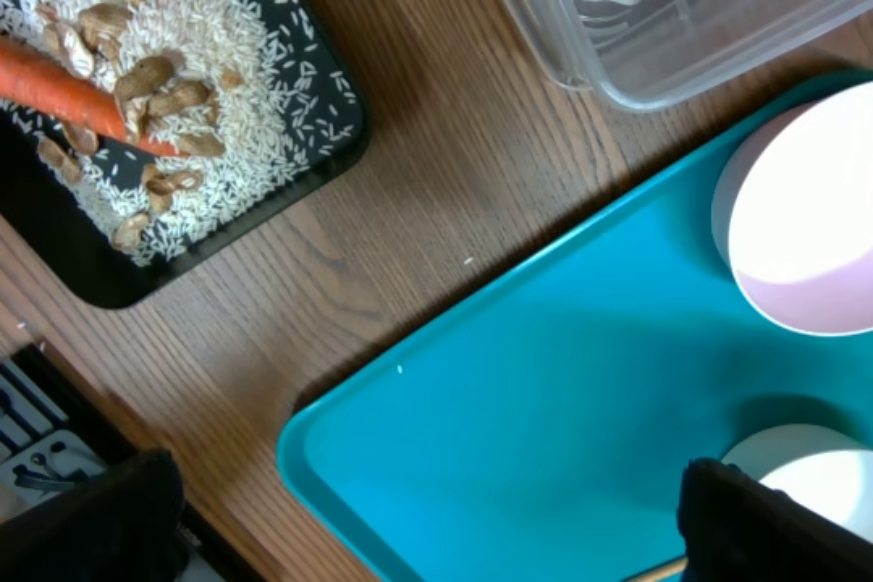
> How far in front of the end effector tip, along its axis, is the cup at pixel (847, 482), in cm? Roughly is fine.
About 19 cm.
> Is the cup at pixel (847, 482) right of the gripper or left of it?
Right, I think.
> What vertical correction in the tool frame aligns the tool tip with the cup at pixel (847, 482), in cm? Roughly is fine.
Go 19 cm down.
